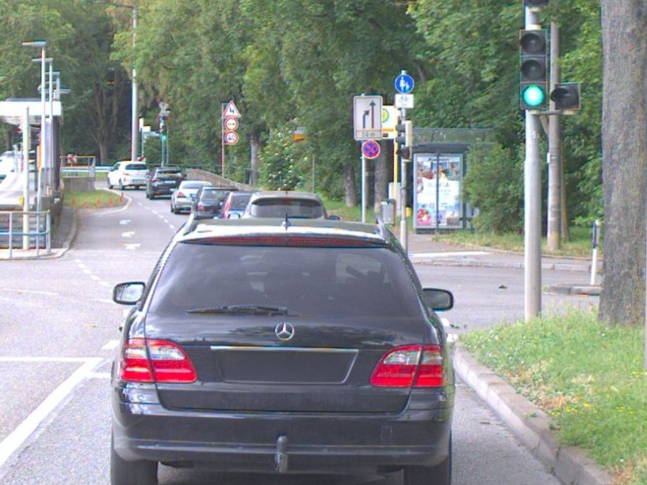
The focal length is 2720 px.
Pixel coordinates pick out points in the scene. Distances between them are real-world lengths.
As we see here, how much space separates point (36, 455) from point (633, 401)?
415 centimetres

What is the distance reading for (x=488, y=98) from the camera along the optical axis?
254 ft

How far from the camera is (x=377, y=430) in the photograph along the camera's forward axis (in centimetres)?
1301

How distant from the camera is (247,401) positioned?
42.4 feet

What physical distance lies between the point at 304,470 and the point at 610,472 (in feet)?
8.52

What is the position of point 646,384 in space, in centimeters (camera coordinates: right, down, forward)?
(234, 102, 1971)

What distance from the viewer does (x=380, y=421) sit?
12965 millimetres

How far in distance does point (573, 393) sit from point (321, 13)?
5978 centimetres

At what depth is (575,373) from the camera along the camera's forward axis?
20.6 m

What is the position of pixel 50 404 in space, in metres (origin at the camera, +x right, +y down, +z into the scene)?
(-1.99, 1.17, 19.77)

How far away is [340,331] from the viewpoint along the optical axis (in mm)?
12941

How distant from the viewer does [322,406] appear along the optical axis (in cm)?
1294

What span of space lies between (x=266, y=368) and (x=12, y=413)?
6.50 metres

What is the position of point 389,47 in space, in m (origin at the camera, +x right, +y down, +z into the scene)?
(1.91, -5.61, 78.71)

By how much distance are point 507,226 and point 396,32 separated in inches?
469

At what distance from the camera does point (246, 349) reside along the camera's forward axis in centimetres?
1290

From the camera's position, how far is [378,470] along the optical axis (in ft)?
42.3
